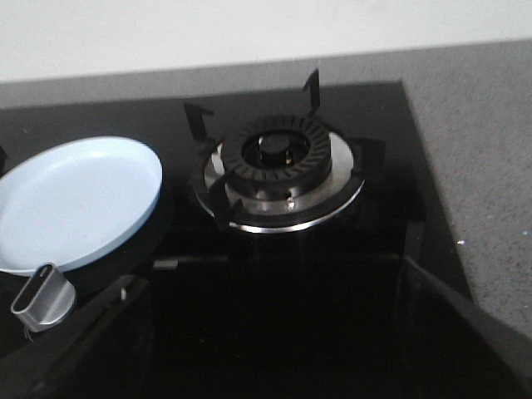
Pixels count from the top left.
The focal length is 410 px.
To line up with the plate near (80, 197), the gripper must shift left.
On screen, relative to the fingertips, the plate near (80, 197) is higher.
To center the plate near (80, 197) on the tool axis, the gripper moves 19.4 cm left and 8.5 cm down.
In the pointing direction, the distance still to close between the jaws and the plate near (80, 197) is 29.5 cm.
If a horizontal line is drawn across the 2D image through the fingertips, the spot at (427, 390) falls below it.
